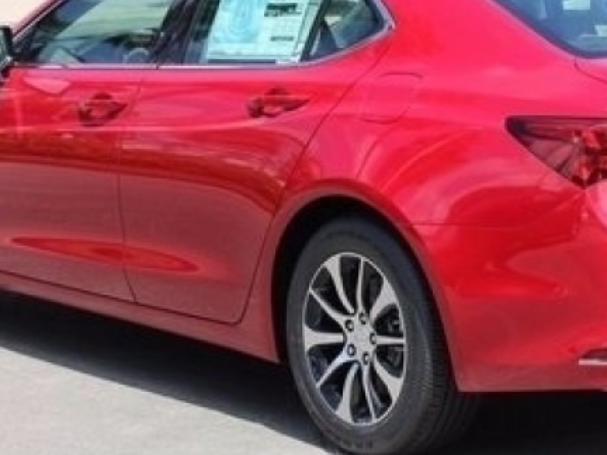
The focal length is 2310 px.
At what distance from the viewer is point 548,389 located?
20.1 ft

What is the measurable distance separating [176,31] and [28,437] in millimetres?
1379

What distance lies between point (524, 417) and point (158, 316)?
120 centimetres

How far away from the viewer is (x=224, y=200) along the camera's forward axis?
6936mm

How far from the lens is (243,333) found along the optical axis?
6.98 metres

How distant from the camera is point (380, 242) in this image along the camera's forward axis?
6404 millimetres

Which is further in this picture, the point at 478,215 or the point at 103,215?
the point at 103,215

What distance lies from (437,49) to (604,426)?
1.36 m

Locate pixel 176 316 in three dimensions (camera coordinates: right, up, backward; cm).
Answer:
(-40, -28, -727)

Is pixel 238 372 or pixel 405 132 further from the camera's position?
pixel 238 372

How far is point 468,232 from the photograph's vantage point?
20.0 feet

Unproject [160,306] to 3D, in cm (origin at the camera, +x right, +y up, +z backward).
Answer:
(-45, -25, -732)

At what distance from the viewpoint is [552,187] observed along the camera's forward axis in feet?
19.6

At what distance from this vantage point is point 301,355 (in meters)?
6.75

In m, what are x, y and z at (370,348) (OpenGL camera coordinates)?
(0.19, -0.34, -6.53)

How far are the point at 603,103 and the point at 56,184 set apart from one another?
237 cm

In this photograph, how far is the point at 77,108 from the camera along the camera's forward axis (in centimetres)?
760

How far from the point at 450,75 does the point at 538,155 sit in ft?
1.49

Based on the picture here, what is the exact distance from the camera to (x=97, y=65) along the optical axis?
768 centimetres

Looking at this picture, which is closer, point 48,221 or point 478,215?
point 478,215

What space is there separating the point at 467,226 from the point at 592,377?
1.69ft
